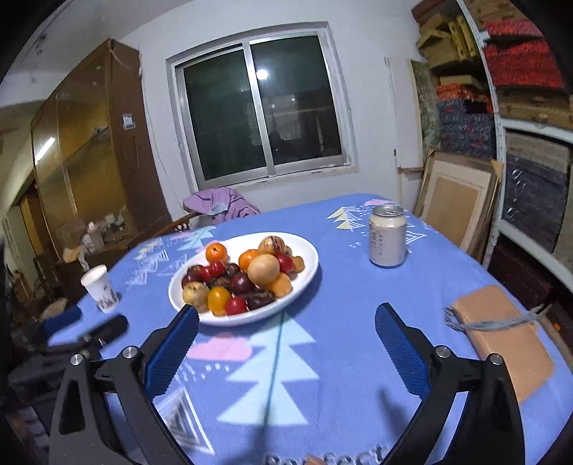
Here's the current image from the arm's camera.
Prompt: Where in the image can you see a white plate?
Response: (304, 250)

Prompt: What's the distance from my viewpoint to the paper cup? Answer in centimeters. Digits only.
Response: 32.3

Prompt: between the spot at (140, 199) and the drink can which is further from camera
Response: spot at (140, 199)

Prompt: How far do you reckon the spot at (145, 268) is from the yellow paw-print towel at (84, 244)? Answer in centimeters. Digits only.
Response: Not in this picture

Prompt: Does this frame include the tan speckled fruit?
Response: Yep

Prompt: Quick one: depth of the spot at (131, 223)? Answer in centimeters. Digits only.
Response: 110.0

